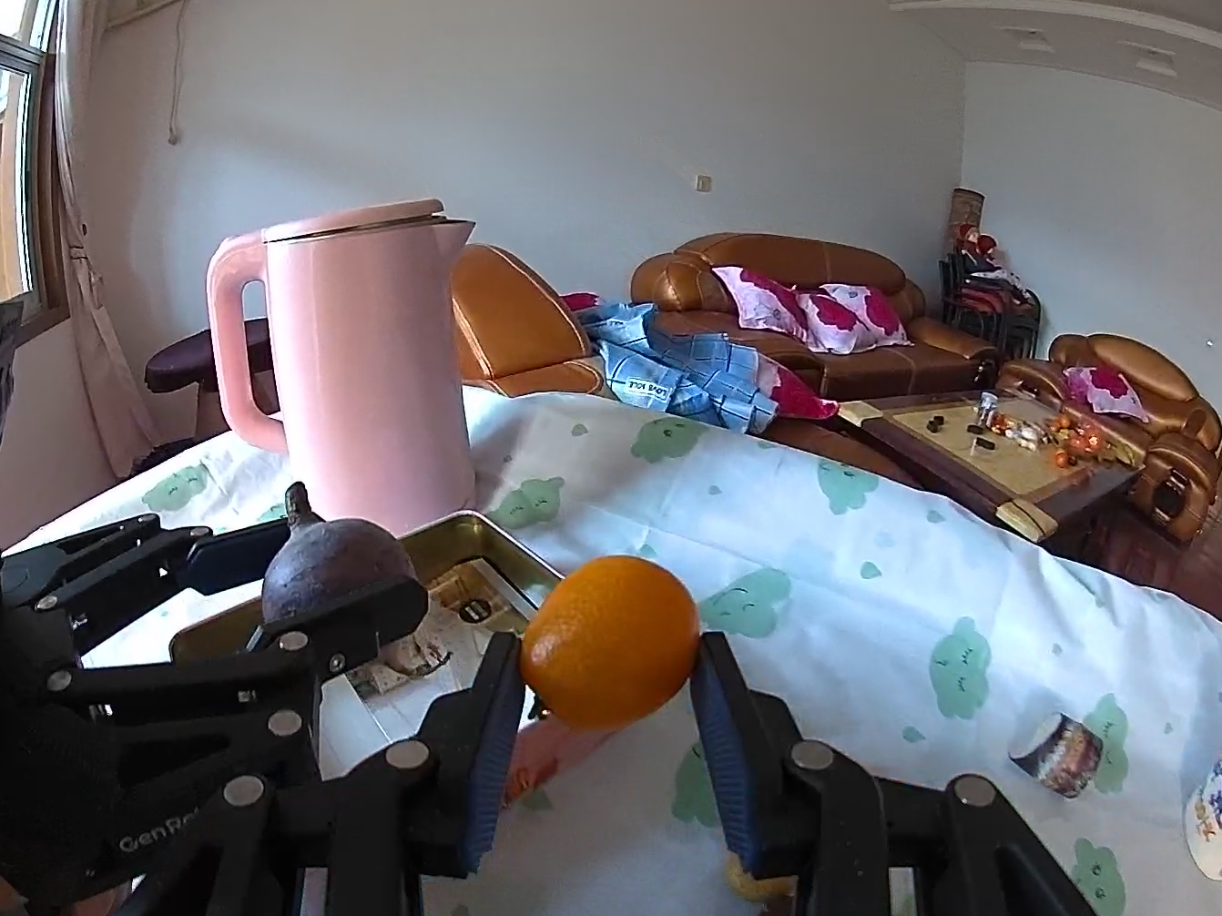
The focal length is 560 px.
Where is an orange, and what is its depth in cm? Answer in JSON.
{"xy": [609, 647], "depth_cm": 10.5}
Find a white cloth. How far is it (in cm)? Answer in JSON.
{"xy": [599, 886], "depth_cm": 18.5}
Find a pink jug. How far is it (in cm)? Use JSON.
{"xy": [357, 286], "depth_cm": 28.4}
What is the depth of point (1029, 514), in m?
1.070
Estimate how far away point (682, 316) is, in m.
2.284
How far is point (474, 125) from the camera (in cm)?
195.6
